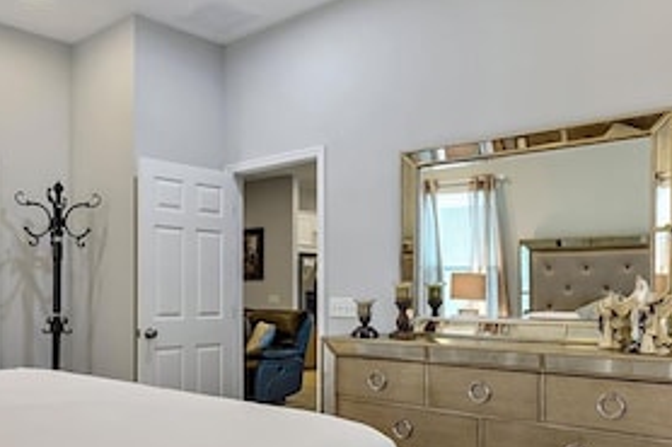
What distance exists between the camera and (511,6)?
3599mm

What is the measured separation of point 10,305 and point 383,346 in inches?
103

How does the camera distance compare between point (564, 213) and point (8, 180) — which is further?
point (8, 180)

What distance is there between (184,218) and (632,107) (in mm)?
2593

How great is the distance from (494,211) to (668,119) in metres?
0.84

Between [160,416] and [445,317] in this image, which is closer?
[160,416]

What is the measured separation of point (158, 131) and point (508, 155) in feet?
7.18

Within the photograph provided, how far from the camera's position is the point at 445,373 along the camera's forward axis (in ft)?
9.81

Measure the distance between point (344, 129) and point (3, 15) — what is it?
2.31 m

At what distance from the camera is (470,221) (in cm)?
362

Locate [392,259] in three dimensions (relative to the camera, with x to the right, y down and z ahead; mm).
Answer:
(293, 218, 3860)

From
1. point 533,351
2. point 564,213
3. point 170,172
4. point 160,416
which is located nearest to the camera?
point 160,416

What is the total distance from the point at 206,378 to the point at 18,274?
4.79 ft

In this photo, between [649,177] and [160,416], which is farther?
[649,177]

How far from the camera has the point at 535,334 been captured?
10.9 feet

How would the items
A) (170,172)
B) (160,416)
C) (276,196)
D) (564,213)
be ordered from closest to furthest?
(160,416) < (564,213) < (170,172) < (276,196)

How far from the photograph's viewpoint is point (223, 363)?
4.59 metres

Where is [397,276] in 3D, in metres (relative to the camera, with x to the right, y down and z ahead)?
(0.32, 0.31, 3.83)

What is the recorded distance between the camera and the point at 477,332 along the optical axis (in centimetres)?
351

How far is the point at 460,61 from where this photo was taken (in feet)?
12.3

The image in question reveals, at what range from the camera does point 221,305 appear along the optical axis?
15.1 feet

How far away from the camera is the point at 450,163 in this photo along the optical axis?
3.70 meters

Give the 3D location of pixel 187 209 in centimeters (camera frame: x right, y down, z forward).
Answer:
(-101, -9, 437)
